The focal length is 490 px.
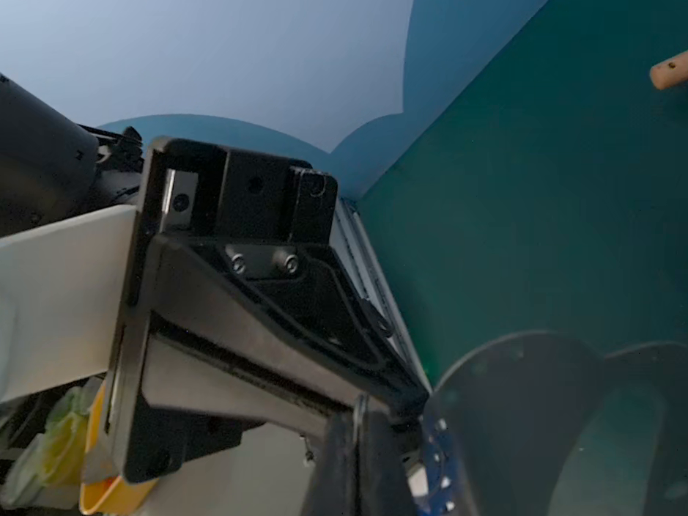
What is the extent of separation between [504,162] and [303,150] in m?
0.305

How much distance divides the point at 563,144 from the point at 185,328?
491 millimetres

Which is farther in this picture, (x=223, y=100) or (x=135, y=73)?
(x=223, y=100)

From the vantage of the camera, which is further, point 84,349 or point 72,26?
point 72,26

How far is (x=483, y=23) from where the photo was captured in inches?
25.66

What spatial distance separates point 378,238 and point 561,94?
288mm

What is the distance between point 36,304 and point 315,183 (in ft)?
0.300

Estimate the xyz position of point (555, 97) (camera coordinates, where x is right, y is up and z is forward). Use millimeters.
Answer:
(250, 179, 556)

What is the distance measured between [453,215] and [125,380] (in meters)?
0.491

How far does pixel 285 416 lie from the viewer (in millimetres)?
135

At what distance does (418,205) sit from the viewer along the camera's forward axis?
65.4 centimetres

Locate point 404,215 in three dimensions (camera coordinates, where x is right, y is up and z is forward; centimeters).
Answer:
(8.2, 5.9, 66.6)

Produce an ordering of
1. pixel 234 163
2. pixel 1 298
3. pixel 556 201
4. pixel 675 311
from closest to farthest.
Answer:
1. pixel 1 298
2. pixel 234 163
3. pixel 675 311
4. pixel 556 201

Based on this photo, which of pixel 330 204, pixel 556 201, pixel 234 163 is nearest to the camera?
pixel 234 163

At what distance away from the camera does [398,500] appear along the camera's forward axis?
7.8 cm

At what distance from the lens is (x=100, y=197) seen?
7.94 inches

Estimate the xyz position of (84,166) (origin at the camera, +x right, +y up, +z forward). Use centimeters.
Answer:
(-10.3, 3.5, 19.5)

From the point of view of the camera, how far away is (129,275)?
0.158m

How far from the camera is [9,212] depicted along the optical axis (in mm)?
185

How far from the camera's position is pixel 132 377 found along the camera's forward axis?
15.5 cm

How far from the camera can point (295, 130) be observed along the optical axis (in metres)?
0.717

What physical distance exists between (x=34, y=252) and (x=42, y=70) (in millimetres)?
593

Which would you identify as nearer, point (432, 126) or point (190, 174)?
point (190, 174)
